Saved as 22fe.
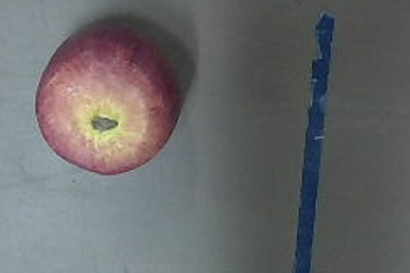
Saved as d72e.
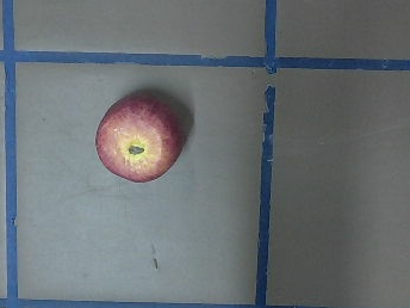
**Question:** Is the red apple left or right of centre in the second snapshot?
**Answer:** left

